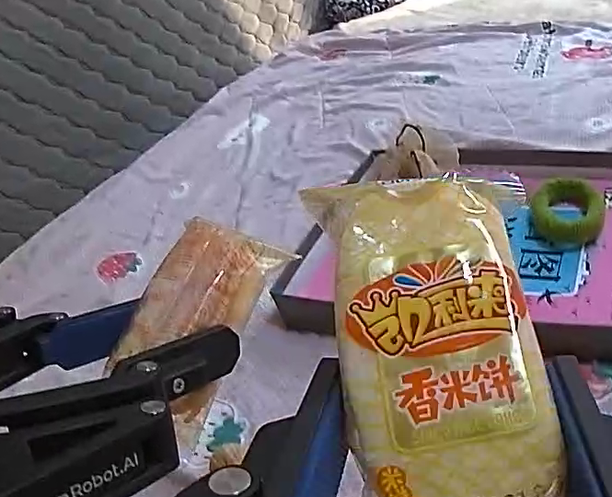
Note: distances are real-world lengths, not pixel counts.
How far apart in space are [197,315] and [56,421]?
7.8cm

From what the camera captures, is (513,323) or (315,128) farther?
(315,128)

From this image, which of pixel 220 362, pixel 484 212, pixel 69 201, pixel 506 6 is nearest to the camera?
pixel 484 212

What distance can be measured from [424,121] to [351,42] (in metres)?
0.400

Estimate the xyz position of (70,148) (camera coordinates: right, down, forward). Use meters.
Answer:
(-0.381, -0.149, 0.833)

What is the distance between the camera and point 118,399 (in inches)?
6.08

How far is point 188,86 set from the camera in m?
1.027

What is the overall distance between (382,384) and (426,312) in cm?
1.6

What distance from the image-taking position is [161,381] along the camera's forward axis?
0.552ft

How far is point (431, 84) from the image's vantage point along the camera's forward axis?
763 millimetres

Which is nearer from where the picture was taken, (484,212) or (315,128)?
(484,212)

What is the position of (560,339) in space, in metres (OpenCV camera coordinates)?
(0.165, 0.062, 0.342)

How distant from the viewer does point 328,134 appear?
727mm

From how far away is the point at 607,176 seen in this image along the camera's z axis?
0.477m

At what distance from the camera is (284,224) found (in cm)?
59.3

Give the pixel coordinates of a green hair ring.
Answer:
[566,209]

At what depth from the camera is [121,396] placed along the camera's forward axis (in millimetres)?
155
